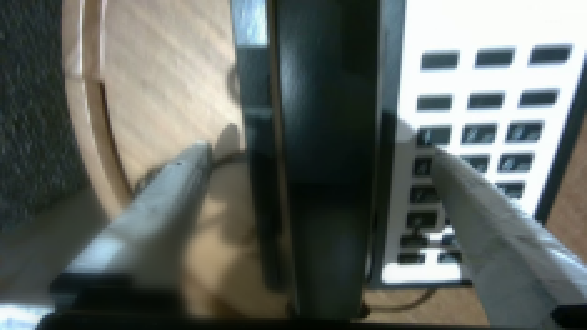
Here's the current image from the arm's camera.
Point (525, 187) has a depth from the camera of 14.9 cm.
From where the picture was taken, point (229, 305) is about 23.0 cm away.
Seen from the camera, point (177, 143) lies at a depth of 18.6 cm.
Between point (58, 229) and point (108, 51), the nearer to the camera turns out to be point (108, 51).
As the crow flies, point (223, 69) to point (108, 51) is 6.6 cm.
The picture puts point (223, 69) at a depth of 16.9 cm.
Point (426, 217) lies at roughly 15.8 cm from the camera.
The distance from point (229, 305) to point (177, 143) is 13.1 cm.
